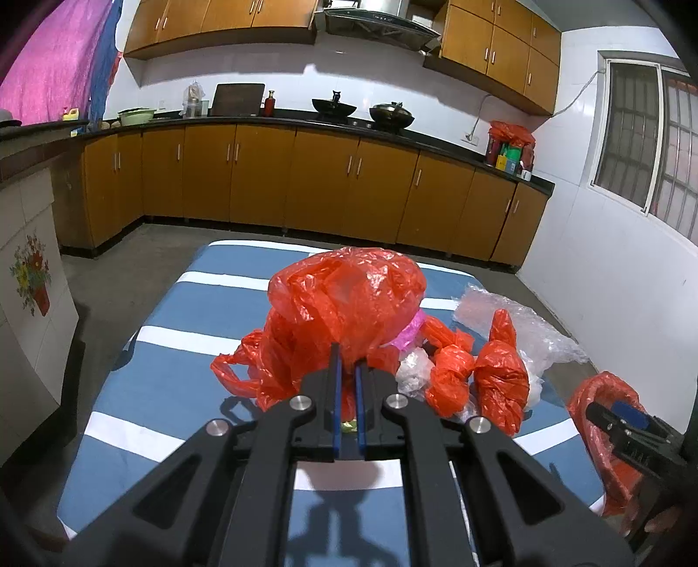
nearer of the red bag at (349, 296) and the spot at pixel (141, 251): the red bag at (349, 296)
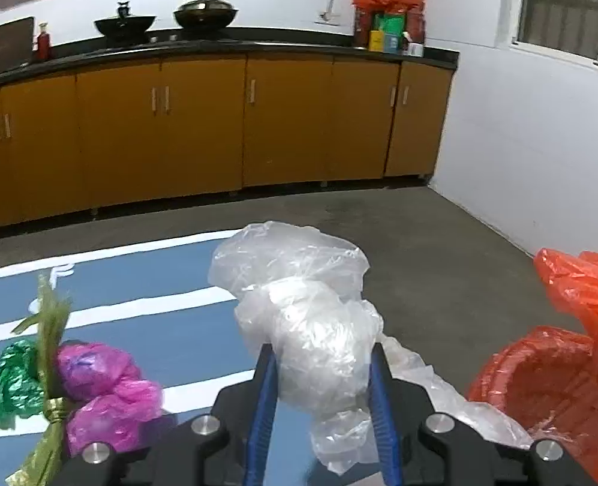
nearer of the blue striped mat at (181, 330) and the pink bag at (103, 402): the pink bag
